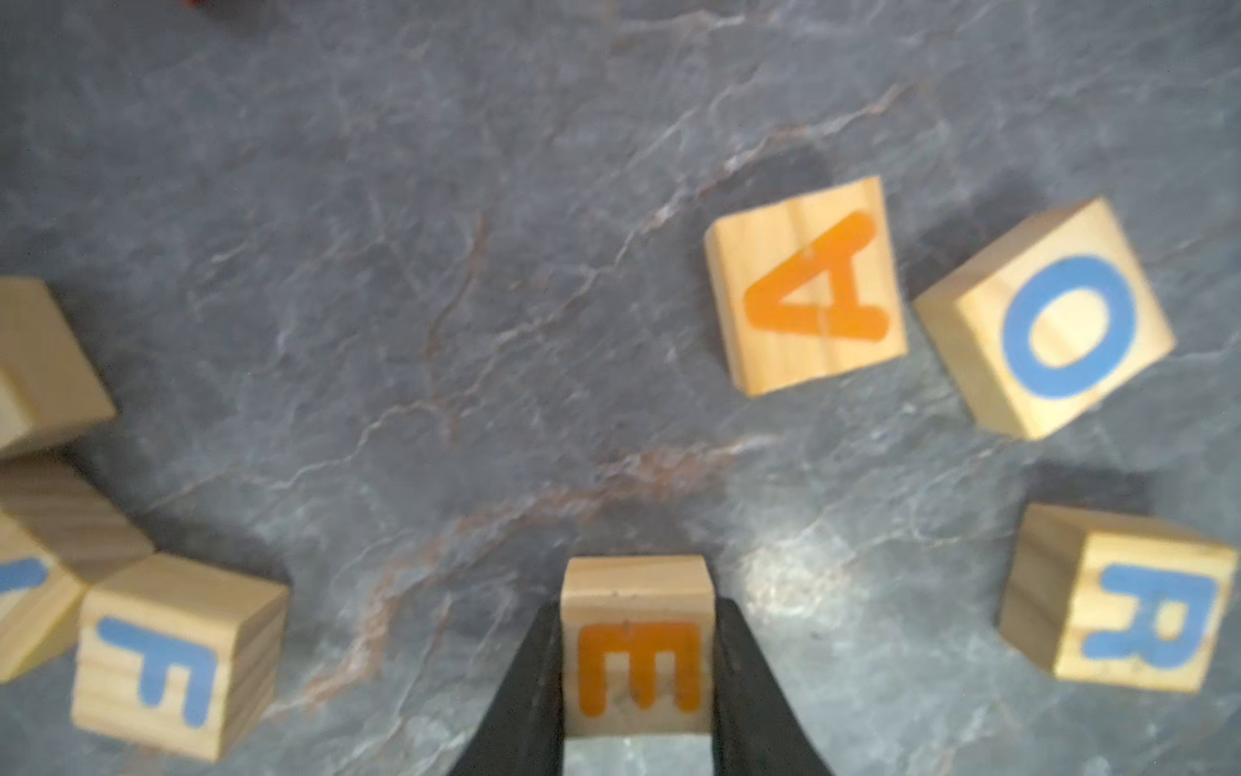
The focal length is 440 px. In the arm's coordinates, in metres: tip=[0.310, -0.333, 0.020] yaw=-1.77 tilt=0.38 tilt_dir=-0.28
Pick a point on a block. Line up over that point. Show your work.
Block: at (807, 286)
Where the gripper would land: (624, 629)
Error right in the image: about 0.032 m
Error up in the image: about 0.067 m
Image right, in the arm's axes = (cos(yaw), sin(yaw)) = (cos(-1.77), sin(-1.77)) = (-0.198, -0.980)
Image up, in the arm's axes = (-sin(yaw), cos(yaw)) = (0.980, -0.198)
Move = error right * image right + error up * image up = 0.032 * (-0.198, -0.980) + 0.067 * (0.980, -0.198) = (0.059, -0.045) m
Goal = tip + move = (0.310, -0.333) + (0.059, -0.045) = (0.369, -0.378) m
Distance to move = sqrt(0.059^2 + (-0.045)^2) = 0.074 m
Already lined up (within 0.02 m)? 0.074 >= 0.02, so no
